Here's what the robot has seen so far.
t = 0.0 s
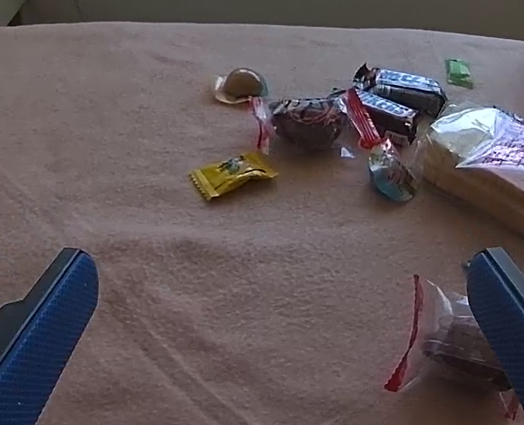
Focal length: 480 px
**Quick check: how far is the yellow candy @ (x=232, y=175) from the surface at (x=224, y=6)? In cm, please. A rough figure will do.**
61 centimetres.

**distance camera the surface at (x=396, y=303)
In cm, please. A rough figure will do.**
24 centimetres.

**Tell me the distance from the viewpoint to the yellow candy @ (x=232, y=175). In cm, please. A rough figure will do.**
29 centimetres.

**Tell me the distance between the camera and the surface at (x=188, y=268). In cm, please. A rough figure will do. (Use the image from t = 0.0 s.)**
25 centimetres.

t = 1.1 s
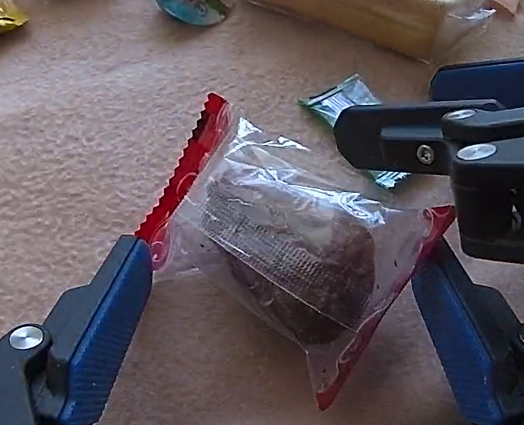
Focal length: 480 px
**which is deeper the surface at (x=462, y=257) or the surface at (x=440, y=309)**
The surface at (x=462, y=257).

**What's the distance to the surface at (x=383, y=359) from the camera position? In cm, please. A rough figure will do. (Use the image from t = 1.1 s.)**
12 centimetres.

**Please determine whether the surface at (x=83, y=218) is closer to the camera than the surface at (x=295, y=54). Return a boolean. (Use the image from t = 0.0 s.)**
True

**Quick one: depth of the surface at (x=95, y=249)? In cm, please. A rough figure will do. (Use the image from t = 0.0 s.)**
25 centimetres.

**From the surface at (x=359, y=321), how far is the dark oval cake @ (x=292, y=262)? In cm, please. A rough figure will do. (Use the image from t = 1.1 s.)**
2 centimetres.

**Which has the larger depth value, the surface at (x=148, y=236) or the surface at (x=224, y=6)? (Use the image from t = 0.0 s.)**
The surface at (x=224, y=6).

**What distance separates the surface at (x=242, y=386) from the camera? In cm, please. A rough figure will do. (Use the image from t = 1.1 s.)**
12 centimetres.

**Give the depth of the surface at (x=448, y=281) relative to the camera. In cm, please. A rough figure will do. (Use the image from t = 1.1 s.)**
9 centimetres.

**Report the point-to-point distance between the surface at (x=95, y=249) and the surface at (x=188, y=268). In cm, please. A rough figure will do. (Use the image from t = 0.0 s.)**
5 centimetres.

